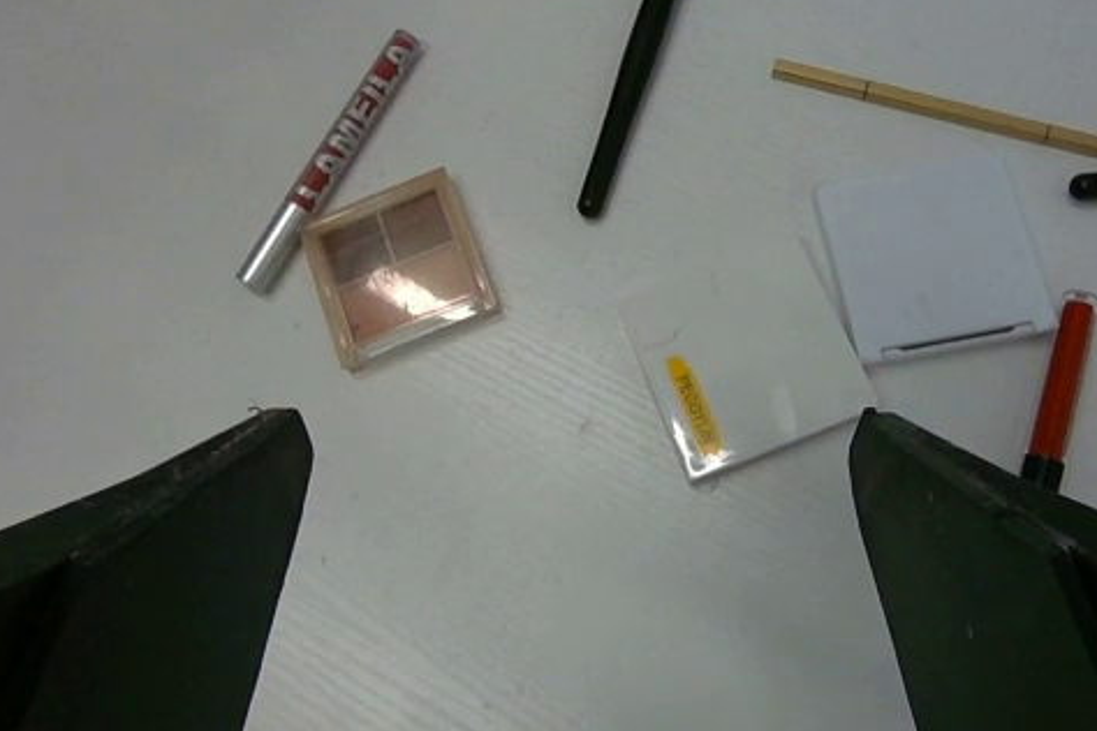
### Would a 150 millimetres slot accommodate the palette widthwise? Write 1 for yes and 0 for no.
1

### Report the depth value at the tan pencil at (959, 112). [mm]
370 millimetres.

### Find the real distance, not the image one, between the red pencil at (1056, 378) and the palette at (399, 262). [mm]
256 millimetres.

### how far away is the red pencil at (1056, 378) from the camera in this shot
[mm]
329 millimetres.

